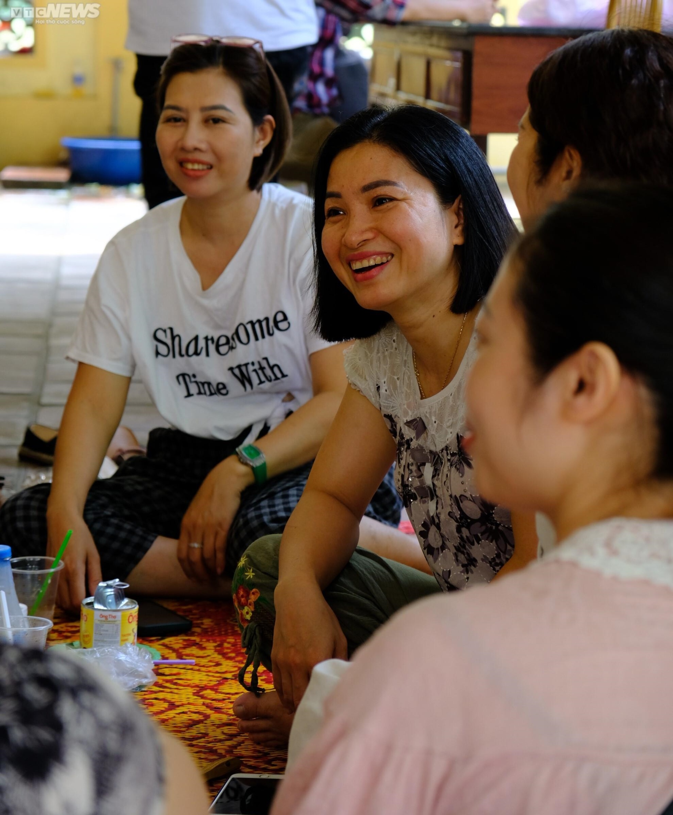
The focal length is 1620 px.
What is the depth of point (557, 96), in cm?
179.7
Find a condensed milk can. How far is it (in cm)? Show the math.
Location: (108, 617)
Opposite edges: (99, 646), (120, 580)
Size in pixels = sqrt((120 - 99)**2 + (646 - 580)**2) = 69 px
Real size ~ 9.6 cm
Depth = focal length * real size / size in pixels = 1620 * 9.6 / 69 = 225.4 cm
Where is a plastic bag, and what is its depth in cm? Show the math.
Location: (122, 664)
Opposite edges: (77, 649), (156, 676)
Size in pixels = sqrt((156 - 77)**2 + (676 - 649)**2) = 83 px
Real size ~ 11.4 cm
Depth = focal length * real size / size in pixels = 1620 * 11.4 / 83 = 222.5 cm
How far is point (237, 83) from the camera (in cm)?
266.6
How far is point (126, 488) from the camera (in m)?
2.65
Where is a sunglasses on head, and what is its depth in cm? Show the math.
Location: (218, 41)
Opposite edges: (170, 38), (262, 46)
Size in pixels = sqrt((262 - 170)**2 + (46 - 38)**2) = 92 px
Real size ~ 15.2 cm
Depth = focal length * real size / size in pixels = 1620 * 15.2 / 92 = 267.7 cm
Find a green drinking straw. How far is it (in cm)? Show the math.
Location: (51, 573)
Opposite edges: (31, 616), (71, 529)
Size in pixels = sqrt((71 - 31)**2 + (616 - 529)**2) = 96 px
Real size ~ 13.4 cm
Depth = focal length * real size / size in pixels = 1620 * 13.4 / 96 = 226.1 cm
